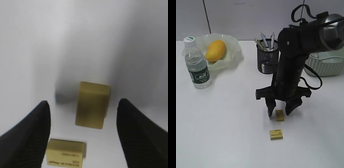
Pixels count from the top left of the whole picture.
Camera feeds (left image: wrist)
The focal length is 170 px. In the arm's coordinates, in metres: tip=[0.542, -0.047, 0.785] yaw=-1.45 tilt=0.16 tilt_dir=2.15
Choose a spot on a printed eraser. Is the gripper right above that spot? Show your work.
Printed eraser: pixel (66, 153)
Spot straight below the gripper: (84, 112)
Gap right in the picture ≈ -0.015 m
Gap up in the picture ≈ -0.047 m
Picture right, in the arm's axes = (cos(yaw), sin(yaw)) = (cos(-1.45), sin(-1.45)) = (0.121, -0.993)
Picture up, in the arm's axes = (-sin(yaw), cos(yaw)) = (0.993, 0.121)
Move = gap right × picture right + gap up × picture up = -0.015 × (0.121, -0.993) + (-0.047) × (0.993, 0.121) = (-0.048, 0.009) m
Target = tip + move = (0.542, -0.047) + (-0.048, 0.009) = (0.494, -0.038) m
Length of the move = √((-0.048)² + 0.009²) = 0.049 m
Lined up (within 0.02 m)? 0.049 ≥ 0.02, so no
